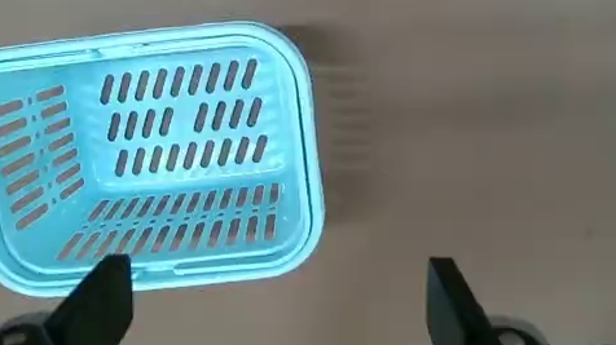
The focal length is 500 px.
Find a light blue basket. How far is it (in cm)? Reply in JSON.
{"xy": [158, 146], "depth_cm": 62.4}
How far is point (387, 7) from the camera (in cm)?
58.8
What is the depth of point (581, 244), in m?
0.65
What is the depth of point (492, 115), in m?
0.62
